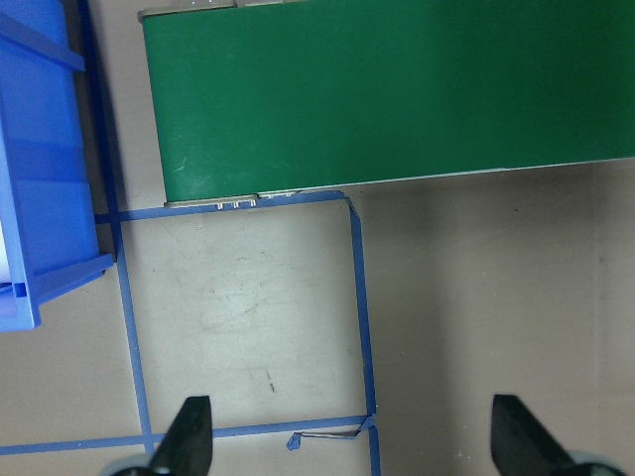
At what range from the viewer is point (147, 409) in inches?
19.09

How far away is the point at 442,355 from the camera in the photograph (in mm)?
478

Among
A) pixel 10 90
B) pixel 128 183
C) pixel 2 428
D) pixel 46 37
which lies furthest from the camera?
pixel 2 428

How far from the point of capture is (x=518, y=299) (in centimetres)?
47.0

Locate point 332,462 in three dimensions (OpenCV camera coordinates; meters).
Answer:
(0.014, 0.239, 0.492)

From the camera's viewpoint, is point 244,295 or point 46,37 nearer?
point 46,37

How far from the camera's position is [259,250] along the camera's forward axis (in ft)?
1.523

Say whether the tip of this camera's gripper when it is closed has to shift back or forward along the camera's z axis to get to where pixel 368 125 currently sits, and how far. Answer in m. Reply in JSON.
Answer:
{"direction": "forward", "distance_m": 0.224}

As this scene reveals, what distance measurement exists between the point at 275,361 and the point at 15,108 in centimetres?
32.0

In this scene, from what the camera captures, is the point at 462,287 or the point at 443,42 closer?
the point at 443,42

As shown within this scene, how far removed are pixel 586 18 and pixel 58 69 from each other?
45.4 cm

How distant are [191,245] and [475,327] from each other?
0.302 meters

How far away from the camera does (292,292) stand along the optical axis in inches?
18.48

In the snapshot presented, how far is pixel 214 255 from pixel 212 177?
10.3cm

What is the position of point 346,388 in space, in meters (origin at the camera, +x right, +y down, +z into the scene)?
(0.028, 0.155, 0.482)

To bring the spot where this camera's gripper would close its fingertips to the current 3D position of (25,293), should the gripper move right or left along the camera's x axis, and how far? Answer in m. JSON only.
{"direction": "left", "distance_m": 0.223}

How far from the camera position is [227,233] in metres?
0.462

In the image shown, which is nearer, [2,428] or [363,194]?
[363,194]

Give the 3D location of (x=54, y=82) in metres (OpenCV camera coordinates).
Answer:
(-0.234, -0.139, 0.404)

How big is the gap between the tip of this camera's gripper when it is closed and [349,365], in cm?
32.8

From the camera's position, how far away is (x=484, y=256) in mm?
465

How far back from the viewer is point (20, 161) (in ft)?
1.135

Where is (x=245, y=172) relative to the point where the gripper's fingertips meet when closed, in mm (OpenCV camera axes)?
(-75, -115, 228)

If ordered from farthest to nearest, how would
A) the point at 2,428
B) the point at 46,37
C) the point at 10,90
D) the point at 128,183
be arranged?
the point at 2,428 → the point at 128,183 → the point at 46,37 → the point at 10,90

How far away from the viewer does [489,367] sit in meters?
0.479

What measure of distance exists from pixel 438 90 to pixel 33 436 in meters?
0.535

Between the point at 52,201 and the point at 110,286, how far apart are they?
11.6 cm
